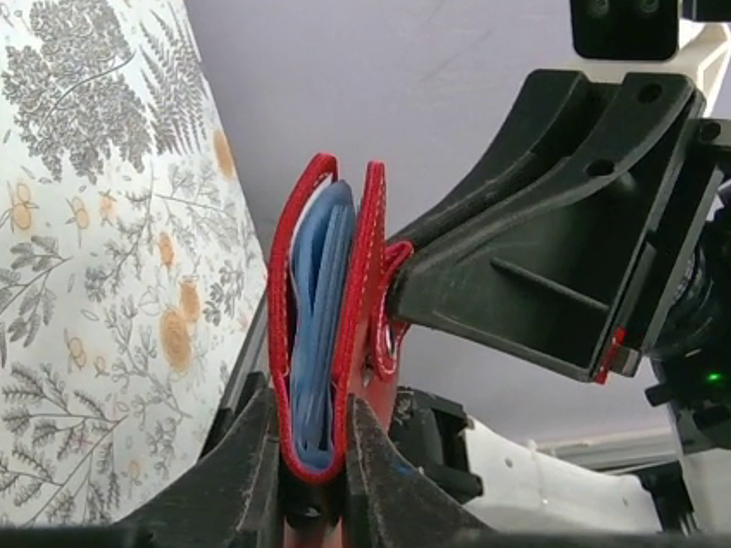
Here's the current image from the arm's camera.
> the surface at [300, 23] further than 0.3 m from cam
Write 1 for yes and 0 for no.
1
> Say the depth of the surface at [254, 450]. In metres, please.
0.103
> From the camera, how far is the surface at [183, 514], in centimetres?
7.8
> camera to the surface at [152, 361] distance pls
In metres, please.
0.359
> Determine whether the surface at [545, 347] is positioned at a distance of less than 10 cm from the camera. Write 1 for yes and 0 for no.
0
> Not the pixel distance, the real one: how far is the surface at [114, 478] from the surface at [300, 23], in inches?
16.6
